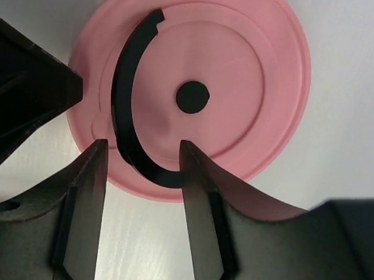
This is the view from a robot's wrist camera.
The distance from the fingertips to the black handle seen at <121, 95> is 1.1 in.
